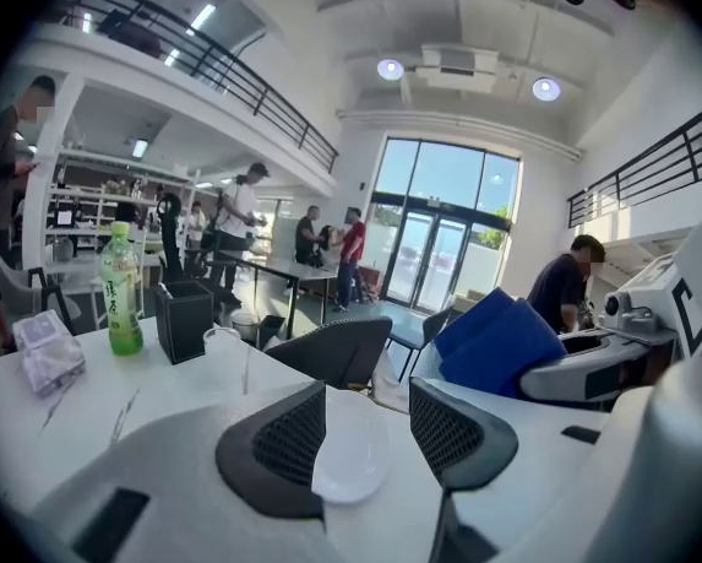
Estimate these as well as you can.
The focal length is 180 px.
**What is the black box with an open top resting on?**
The white table

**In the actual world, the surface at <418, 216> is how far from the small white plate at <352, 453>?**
Around 4.81 m.

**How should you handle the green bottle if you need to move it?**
Grip it gently around the body and keep it upright so it doesn't get squashed or tip over.

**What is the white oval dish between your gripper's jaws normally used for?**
It is normally used for holding or serving food.

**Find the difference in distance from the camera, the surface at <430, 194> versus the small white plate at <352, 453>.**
Around 3.96 m.

